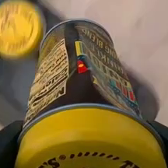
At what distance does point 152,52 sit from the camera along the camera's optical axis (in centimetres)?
31.2

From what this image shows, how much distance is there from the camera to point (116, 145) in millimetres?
65

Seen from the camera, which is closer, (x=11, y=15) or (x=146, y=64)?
(x=11, y=15)

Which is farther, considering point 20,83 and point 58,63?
point 20,83

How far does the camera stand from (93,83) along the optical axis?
3.34 inches

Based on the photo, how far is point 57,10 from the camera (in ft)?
1.058

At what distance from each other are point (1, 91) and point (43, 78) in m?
0.250

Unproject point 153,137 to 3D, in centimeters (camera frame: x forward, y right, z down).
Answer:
(7.5, 2.0, 1.6)

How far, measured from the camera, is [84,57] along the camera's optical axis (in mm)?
105

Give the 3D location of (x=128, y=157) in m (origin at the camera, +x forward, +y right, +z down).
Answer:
(0.067, 0.012, 0.019)

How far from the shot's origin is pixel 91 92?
7.9cm

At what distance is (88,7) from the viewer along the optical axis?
31.9 cm

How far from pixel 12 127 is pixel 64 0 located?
10.17 inches

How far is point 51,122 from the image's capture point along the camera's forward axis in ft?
0.229

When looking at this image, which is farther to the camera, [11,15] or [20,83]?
[20,83]

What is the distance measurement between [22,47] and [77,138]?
0.163 m

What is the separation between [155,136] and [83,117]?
0.078 ft

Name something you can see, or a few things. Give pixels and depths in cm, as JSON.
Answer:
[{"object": "yellow-lidded spice jar", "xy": [78, 82], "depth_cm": 8.5}]
